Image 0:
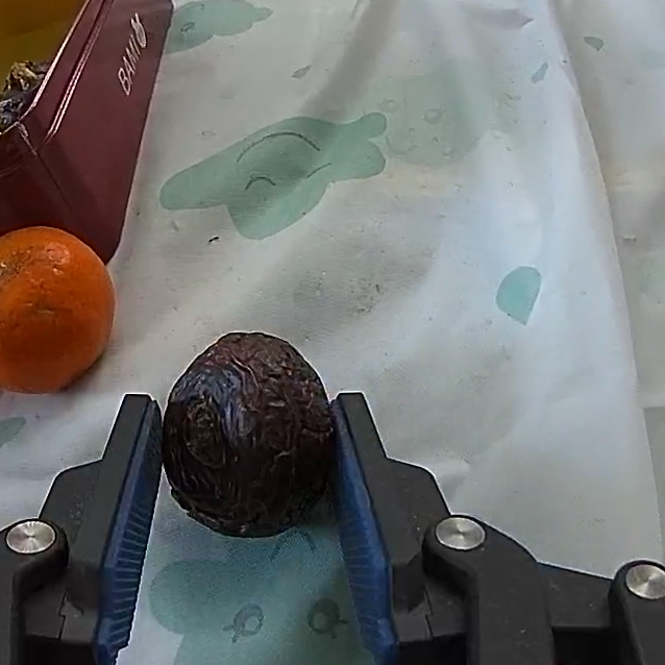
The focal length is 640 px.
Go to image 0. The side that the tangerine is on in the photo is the left.
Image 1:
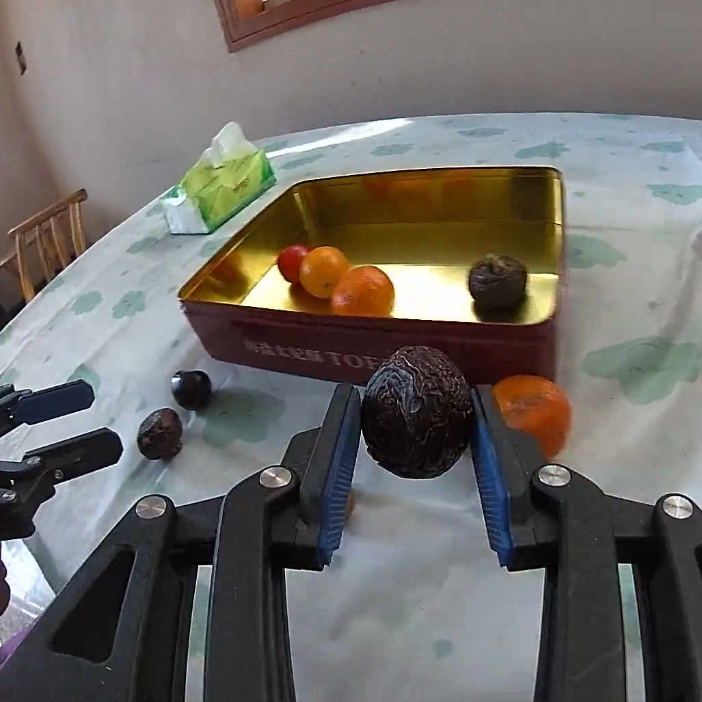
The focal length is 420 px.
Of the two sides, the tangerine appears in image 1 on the right.
